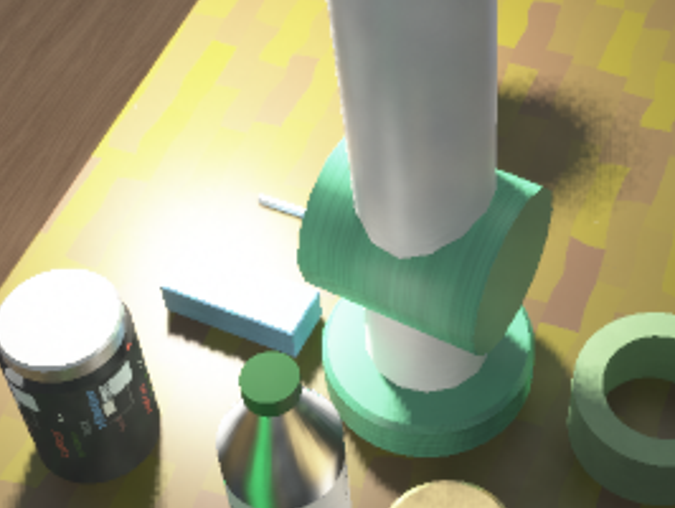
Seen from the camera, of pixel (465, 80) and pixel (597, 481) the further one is pixel (597, 481).
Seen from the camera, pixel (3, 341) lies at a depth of 30.5 inches.
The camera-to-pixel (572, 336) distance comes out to 35.6 inches.
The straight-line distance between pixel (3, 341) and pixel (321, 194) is 7.6 inches.
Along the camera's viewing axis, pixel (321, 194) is 29.8 inches out.
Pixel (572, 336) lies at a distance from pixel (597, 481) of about 4.4 inches.
